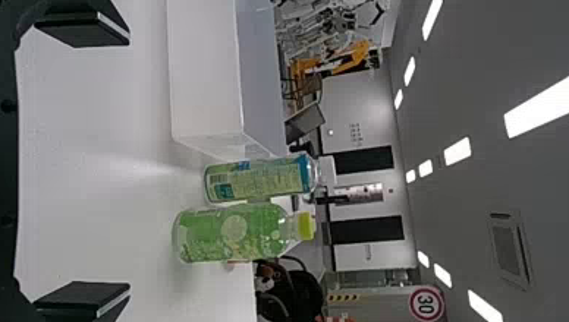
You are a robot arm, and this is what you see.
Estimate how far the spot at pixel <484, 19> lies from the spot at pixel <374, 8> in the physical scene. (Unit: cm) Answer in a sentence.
The distance separating the spot at pixel <374, 8> and the spot at pixel <484, 19> is roughly 131 cm.
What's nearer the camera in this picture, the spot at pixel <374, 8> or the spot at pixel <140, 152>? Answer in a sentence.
Of the spot at pixel <140, 152> and the spot at pixel <374, 8>, the one nearer the lens is the spot at pixel <140, 152>.
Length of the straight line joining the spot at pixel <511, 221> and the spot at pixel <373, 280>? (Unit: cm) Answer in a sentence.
Going straight from the spot at pixel <511, 221> to the spot at pixel <373, 280> covers 465 cm.
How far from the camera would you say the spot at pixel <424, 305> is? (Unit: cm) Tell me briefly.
The spot at pixel <424, 305> sits 452 cm from the camera.
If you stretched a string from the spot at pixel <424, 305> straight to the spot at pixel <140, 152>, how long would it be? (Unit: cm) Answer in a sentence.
Taking depth into account, the spot at pixel <424, 305> and the spot at pixel <140, 152> are 515 cm apart.
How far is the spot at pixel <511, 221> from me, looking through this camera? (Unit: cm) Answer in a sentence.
The spot at pixel <511, 221> has a depth from the camera of 363 cm.
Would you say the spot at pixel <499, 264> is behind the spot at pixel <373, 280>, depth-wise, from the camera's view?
no
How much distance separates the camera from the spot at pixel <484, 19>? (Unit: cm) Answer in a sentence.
From the viewpoint of this photo, the spot at pixel <484, 19> is 369 cm away.
